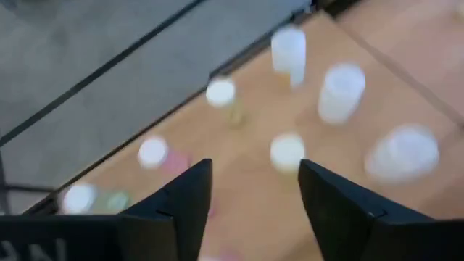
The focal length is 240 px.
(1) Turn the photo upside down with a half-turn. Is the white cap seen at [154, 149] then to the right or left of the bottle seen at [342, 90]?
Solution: right
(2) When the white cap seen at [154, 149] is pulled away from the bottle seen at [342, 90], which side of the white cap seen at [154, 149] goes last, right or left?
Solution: right
